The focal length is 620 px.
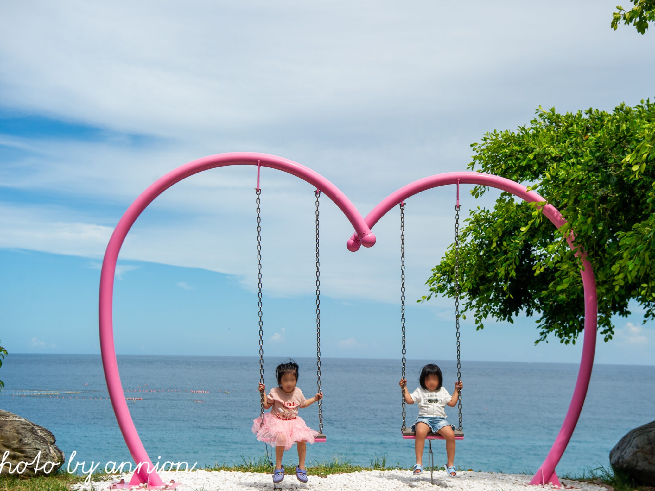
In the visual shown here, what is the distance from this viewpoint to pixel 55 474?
876cm

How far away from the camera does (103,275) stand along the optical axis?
25.8 ft

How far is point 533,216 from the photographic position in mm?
9436

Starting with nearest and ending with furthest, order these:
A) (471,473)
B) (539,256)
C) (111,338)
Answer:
(111,338), (471,473), (539,256)

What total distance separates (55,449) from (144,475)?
183cm

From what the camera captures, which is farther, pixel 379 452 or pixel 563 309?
pixel 379 452

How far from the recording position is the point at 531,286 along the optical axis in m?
12.5

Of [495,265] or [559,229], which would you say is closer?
[559,229]

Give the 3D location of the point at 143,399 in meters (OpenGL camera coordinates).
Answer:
(-17.76, -14.88, -61.47)

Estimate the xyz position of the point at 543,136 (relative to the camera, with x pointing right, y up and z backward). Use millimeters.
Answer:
(4373, 2208, -12407)

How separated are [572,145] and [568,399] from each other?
235 feet

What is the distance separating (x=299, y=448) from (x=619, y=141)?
19.2 ft

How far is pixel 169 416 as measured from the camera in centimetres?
4623

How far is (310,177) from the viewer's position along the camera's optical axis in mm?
8044

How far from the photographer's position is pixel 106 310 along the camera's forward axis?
309 inches

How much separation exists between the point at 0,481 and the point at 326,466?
185 inches

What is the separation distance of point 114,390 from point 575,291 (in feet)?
24.5

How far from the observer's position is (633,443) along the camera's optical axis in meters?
8.90

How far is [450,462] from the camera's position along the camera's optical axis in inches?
317

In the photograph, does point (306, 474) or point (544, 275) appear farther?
point (544, 275)

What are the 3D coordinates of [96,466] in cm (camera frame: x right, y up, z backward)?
(-295, -282, -814)

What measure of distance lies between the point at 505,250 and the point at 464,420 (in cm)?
3966

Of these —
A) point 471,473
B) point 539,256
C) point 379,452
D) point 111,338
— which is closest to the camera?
point 111,338
